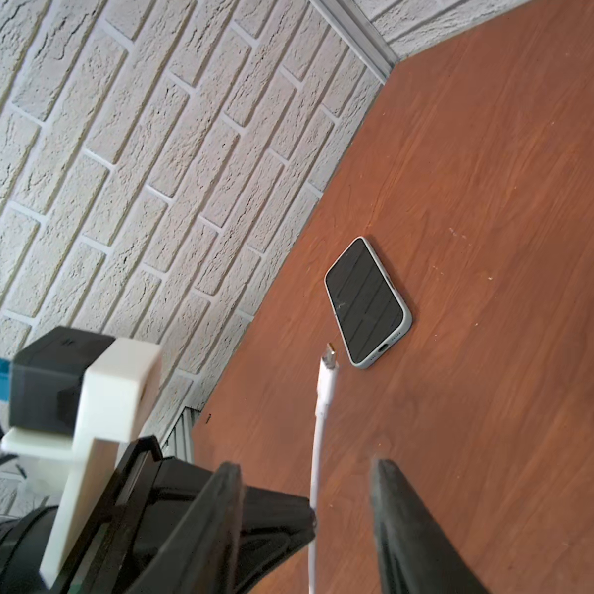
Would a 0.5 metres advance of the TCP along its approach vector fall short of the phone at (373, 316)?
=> nope
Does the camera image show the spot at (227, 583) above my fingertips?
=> nope
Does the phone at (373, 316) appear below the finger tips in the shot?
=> nope
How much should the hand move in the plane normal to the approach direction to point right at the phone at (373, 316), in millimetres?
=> right by 62 / down by 82
